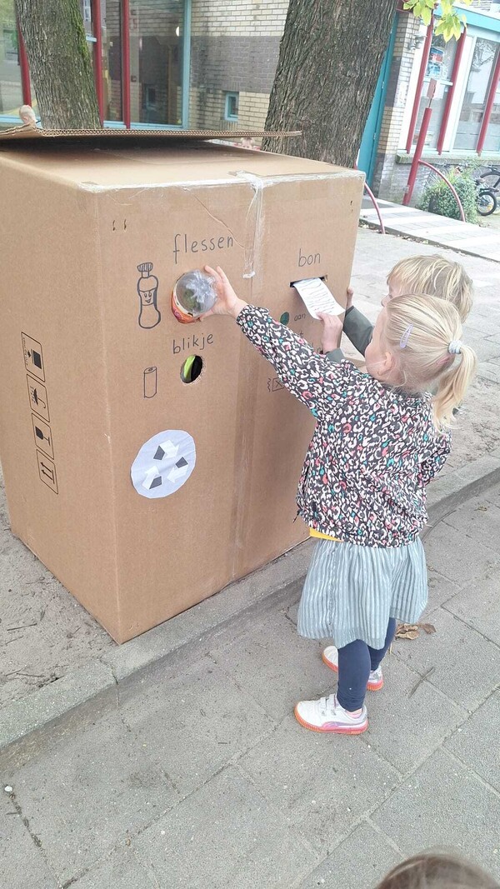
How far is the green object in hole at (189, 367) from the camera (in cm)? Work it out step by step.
Opposite edges: (190, 355), (185, 382)
Actual span ≈ 8.0 cm
Span in pixels = √((190 - 185)² + (382 - 355)²) = 27 px
Focal length ≈ 640 px
Distance = focal length × actual span / span in pixels = 640 × 8.0 / 27 = 189.6 cm
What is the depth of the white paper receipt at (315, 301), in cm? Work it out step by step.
Opposite edges: (292, 283), (344, 312)
Actual span ≈ 18.9 cm
Span in pixels = √((344 - 292)² + (312 - 283)²) = 60 px
Distance = focal length × actual span / span in pixels = 640 × 18.9 / 60 = 201.6 cm
